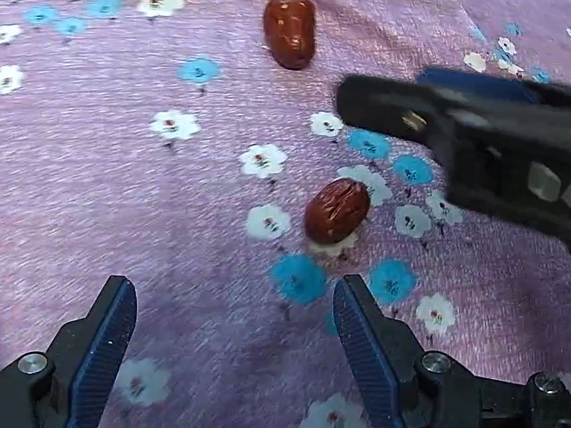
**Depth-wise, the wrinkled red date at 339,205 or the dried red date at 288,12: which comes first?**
The wrinkled red date

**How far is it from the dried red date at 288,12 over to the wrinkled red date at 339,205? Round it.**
About 11 cm

